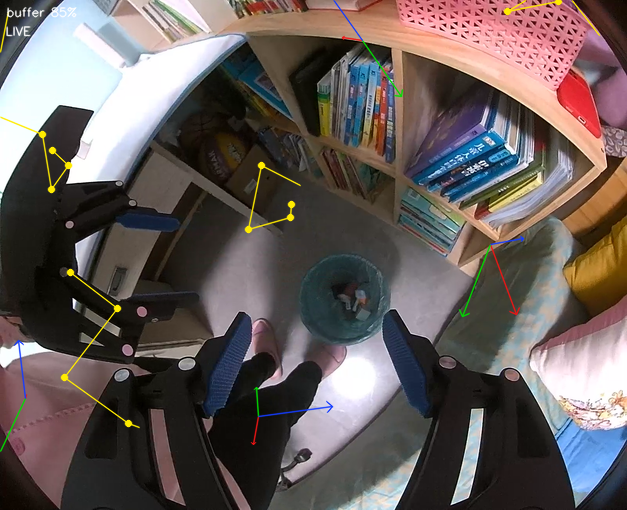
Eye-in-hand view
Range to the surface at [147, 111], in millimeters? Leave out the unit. 264
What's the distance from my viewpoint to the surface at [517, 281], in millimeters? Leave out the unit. 398
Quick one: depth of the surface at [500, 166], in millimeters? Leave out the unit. 272
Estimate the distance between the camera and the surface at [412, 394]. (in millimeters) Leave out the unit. 74
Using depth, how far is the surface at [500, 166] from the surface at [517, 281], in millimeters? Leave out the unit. 286
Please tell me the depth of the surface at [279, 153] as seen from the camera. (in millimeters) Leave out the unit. 890
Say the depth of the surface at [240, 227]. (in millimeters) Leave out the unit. 1020
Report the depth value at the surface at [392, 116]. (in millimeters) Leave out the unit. 356
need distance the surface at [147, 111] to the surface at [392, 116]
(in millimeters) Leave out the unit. 420
